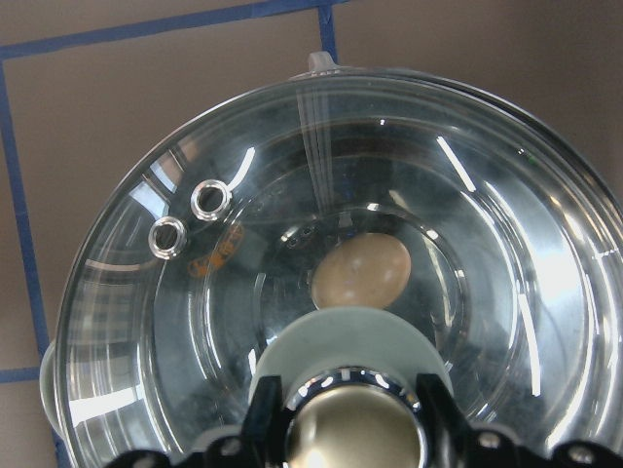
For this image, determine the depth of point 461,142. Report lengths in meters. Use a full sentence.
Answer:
From where the picture was taken, point 461,142 is about 0.197 m away.
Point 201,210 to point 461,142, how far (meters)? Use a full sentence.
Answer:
Measured in 3D, the distance from point 201,210 to point 461,142 is 0.122 m.
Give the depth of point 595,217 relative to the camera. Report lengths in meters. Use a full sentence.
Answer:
In this image, the depth of point 595,217 is roughly 0.179 m.
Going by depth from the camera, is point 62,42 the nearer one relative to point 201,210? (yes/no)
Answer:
No
